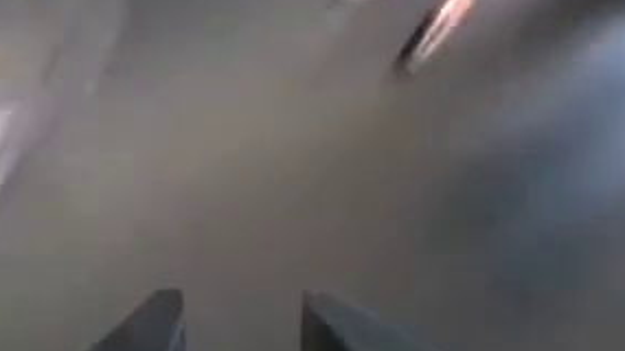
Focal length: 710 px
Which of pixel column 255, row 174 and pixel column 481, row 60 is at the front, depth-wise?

Going with pixel column 255, row 174.

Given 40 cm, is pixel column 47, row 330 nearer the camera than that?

yes

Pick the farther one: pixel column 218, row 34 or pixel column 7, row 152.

It would be pixel column 218, row 34.

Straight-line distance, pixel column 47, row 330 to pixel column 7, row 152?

6.9 cm or so.

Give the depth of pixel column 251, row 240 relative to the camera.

Looks like 29.7 cm.

